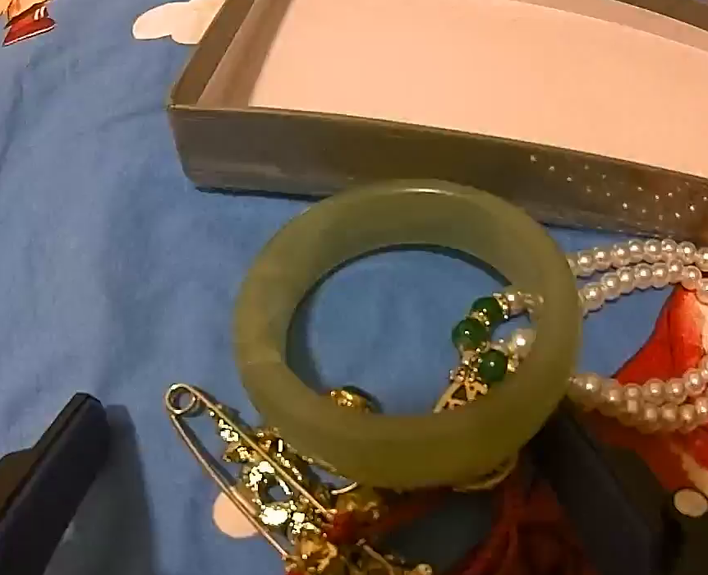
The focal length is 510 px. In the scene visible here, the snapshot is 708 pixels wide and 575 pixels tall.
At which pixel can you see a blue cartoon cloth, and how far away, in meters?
(33, 225), 0.138 meters

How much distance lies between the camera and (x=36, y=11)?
0.716ft

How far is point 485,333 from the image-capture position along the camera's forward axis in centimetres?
12.3

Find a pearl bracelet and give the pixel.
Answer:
[681, 275]

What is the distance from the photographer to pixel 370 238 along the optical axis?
132 millimetres

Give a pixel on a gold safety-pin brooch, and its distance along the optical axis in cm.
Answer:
[239,455], 10.6 cm

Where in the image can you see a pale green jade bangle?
(403, 214)

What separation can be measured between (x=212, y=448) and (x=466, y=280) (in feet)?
0.260

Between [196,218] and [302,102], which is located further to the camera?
[302,102]

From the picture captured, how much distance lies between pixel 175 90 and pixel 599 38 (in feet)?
0.710

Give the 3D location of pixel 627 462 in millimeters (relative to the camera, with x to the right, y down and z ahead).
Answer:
(50, 32, 78)

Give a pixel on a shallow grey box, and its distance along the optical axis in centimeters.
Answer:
[485,164], 13.0 centimeters

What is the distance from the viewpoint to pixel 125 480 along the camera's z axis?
0.102 metres

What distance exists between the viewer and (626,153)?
172mm

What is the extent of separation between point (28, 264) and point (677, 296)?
202 mm

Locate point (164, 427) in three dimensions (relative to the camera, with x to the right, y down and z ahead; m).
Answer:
(-0.044, 0.033, 0.110)

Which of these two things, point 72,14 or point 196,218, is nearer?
point 196,218

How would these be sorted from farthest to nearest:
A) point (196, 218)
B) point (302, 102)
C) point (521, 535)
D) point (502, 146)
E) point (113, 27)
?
point (113, 27) → point (302, 102) → point (196, 218) → point (502, 146) → point (521, 535)

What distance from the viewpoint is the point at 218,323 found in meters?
0.126

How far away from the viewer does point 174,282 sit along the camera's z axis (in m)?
0.131

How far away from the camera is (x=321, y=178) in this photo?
0.462 ft

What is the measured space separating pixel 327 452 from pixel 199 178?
92 millimetres
